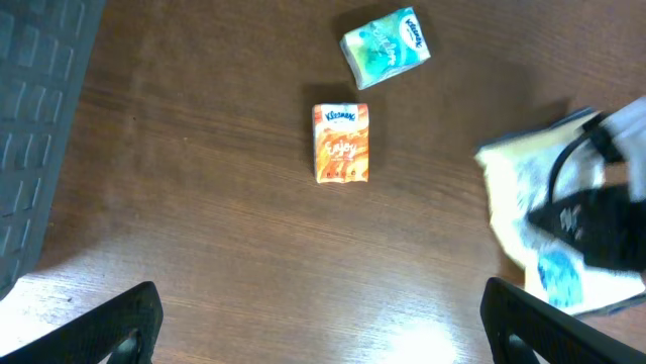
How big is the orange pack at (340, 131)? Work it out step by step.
Physical span ≈ 7.3 cm
Edge pixels: (340, 104), (340, 182)
Span in the image = 182 - 104 = 78 px
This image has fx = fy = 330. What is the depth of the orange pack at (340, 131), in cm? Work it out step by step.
Distance = focal length × physical span / span in the image = 330 × 7.3 / 78 = 30.9 cm
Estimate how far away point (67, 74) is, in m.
0.281
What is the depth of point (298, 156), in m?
0.337
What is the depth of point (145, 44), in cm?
31.2
